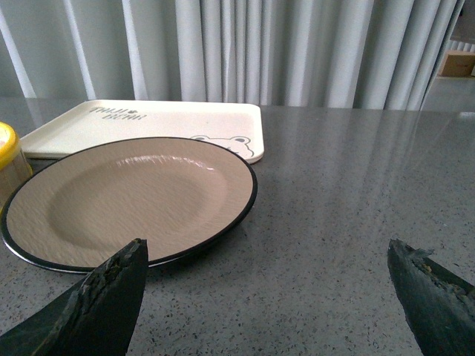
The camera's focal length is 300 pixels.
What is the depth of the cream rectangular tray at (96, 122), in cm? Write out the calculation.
Actual size: about 39.1 cm
Edges: (38, 128), (261, 133)
Apparent size = sqrt((261 - 38)^2 + (133 - 128)^2) = 223 px
Depth = focal length * actual size / apparent size = 300 * 39.1 / 223 = 52.6 cm
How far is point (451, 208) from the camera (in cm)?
34.8
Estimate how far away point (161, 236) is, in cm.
26.7
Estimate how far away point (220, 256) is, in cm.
27.4
